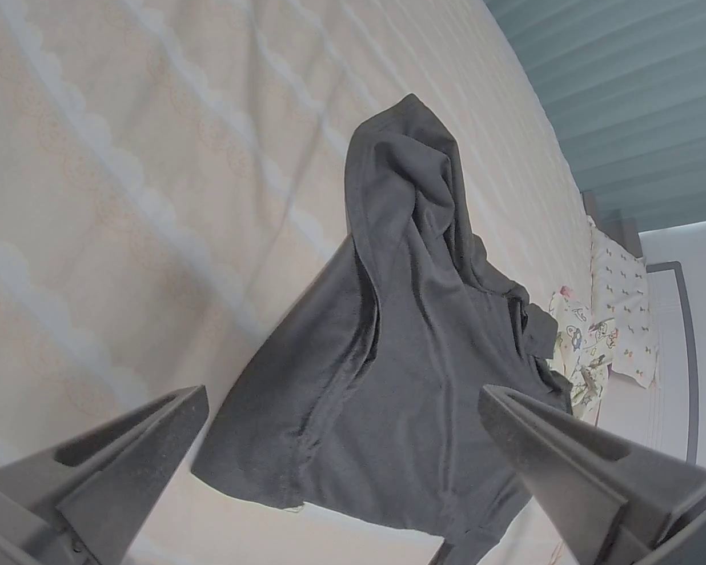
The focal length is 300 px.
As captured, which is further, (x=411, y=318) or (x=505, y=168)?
(x=505, y=168)

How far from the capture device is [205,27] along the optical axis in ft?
0.49

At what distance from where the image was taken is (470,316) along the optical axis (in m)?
0.31

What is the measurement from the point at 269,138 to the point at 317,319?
12.9 cm

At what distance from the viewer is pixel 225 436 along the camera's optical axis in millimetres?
151

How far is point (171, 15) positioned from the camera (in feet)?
0.44

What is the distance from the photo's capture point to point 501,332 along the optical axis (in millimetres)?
386

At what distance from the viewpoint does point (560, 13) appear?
2.626 feet

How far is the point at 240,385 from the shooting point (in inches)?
6.29

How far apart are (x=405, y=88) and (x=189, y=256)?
0.994ft

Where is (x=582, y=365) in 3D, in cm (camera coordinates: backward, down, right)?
(-57.2, 20.1, 51.9)

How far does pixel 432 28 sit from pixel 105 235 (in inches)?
21.44

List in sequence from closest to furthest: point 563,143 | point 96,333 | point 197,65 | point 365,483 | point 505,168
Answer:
1. point 96,333
2. point 197,65
3. point 365,483
4. point 505,168
5. point 563,143

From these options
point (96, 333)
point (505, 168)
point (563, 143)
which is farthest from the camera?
point (563, 143)

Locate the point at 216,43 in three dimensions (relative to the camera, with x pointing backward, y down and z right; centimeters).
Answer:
(-15.6, -16.6, -9.7)

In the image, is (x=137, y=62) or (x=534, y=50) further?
(x=534, y=50)

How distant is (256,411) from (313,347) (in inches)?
2.14

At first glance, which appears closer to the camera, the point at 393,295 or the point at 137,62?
the point at 137,62

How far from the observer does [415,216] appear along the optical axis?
0.889 ft

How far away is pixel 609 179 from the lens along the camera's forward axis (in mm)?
1286

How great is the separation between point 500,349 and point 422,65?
15.76 inches

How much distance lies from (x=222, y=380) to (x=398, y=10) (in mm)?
496

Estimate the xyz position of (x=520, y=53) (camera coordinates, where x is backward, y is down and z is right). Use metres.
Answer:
(-1.038, -1.047, 0.811)
